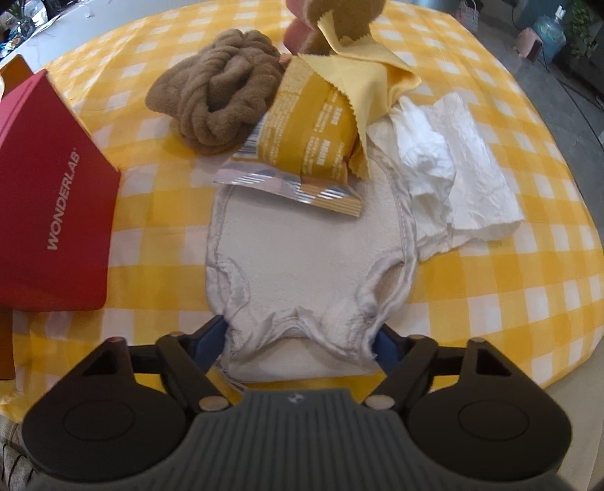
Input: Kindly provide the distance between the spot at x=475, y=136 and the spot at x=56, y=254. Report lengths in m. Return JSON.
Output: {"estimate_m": 0.274}
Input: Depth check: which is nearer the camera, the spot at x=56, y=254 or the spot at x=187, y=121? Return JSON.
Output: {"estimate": "spot at x=56, y=254"}
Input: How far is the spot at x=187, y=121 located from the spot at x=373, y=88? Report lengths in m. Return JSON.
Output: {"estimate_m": 0.116}
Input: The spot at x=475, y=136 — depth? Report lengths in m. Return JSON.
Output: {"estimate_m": 0.159}
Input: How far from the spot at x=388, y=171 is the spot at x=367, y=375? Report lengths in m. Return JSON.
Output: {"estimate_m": 0.110}
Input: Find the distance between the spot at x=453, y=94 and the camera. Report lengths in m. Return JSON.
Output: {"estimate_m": 0.175}
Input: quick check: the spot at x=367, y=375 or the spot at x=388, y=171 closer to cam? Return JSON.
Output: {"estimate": "spot at x=367, y=375"}
